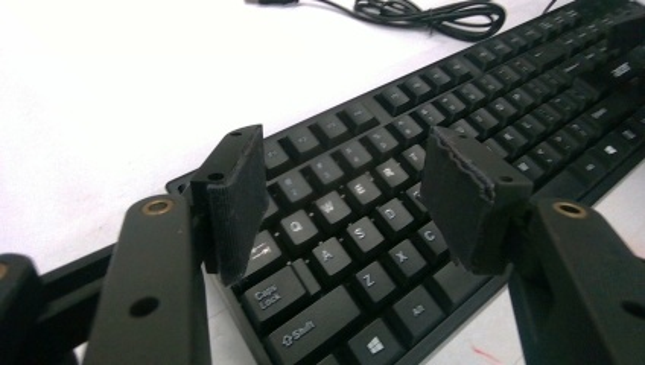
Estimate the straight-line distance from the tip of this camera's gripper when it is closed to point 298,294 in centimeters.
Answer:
5.9

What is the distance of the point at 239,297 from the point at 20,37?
0.789 ft

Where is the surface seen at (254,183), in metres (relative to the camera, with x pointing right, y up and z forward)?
(-0.020, 0.000, 0.098)

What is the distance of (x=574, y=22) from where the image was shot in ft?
0.885

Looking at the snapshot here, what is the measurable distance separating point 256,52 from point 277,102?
5.3cm

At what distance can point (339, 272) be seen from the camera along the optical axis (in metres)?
0.142

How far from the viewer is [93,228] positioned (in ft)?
0.525

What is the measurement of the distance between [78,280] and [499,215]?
9.6cm

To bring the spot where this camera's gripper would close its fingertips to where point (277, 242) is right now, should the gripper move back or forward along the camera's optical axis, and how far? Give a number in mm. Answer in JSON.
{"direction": "forward", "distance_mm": 42}

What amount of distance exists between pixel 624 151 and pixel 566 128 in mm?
35

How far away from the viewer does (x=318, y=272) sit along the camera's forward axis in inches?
5.64

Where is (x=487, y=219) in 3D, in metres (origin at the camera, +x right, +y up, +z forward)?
(0.040, -0.009, 0.080)

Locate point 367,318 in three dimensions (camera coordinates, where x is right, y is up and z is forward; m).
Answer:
(0.019, -0.056, 0.137)

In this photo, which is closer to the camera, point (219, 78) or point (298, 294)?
point (298, 294)

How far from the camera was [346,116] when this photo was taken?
0.188 metres

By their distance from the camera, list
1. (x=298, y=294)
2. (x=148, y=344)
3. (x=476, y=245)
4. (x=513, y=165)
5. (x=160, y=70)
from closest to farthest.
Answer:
(x=148, y=344)
(x=476, y=245)
(x=298, y=294)
(x=513, y=165)
(x=160, y=70)

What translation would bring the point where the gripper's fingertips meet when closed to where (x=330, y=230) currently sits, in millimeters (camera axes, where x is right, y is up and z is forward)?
(-1, -27, 45)

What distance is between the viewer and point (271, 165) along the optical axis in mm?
166

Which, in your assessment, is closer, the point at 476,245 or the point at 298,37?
the point at 476,245

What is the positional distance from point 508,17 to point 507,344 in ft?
0.949

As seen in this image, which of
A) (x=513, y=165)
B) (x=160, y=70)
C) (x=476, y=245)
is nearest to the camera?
(x=476, y=245)

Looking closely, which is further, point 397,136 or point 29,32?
point 29,32

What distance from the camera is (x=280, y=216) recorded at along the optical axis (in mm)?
154

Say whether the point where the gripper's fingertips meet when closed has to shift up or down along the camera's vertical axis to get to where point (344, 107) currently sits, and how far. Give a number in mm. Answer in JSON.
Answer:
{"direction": "up", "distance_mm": 40}

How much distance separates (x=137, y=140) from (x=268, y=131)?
0.075m

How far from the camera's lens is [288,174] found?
0.537ft

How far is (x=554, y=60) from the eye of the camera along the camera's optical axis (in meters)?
0.238
